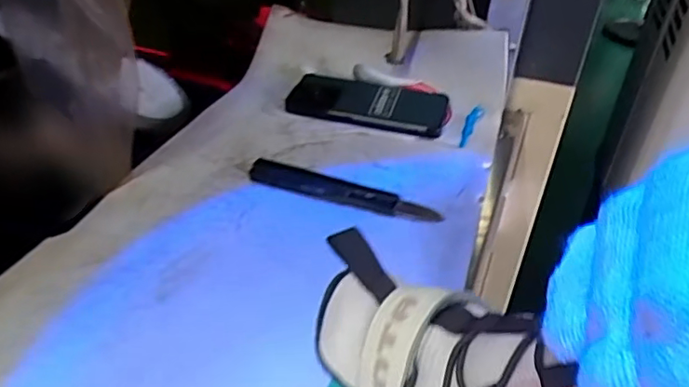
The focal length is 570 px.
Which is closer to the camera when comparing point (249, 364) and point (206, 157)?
point (249, 364)

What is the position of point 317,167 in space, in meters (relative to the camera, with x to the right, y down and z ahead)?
(-0.025, -0.024, 0.521)

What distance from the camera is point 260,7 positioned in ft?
2.47

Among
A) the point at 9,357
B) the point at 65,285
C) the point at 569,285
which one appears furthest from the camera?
the point at 65,285

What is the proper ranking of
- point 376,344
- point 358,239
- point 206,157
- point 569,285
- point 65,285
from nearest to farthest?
point 569,285, point 376,344, point 358,239, point 65,285, point 206,157

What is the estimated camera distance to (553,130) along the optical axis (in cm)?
67.6

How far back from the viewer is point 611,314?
14.2 centimetres

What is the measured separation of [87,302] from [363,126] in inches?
12.36

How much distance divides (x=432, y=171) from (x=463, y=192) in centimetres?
3.7

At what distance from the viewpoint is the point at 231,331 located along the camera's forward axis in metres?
0.36

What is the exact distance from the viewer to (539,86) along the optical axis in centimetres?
65.1

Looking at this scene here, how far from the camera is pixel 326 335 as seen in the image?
227mm

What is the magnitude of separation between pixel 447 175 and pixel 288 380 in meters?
0.27

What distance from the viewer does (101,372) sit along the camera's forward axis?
331 mm

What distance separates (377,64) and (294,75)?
9.7 cm

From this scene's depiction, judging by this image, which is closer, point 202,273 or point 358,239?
point 358,239

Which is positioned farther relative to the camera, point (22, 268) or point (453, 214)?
point (453, 214)

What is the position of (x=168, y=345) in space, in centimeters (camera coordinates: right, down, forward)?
(-10.8, 9.4, 34.8)

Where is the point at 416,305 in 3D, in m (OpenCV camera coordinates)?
(0.027, 0.042, 0.211)

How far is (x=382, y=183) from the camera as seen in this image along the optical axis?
0.50m

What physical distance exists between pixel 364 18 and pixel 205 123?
0.24 m

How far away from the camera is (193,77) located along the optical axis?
868 mm

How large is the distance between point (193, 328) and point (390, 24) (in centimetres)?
45.6
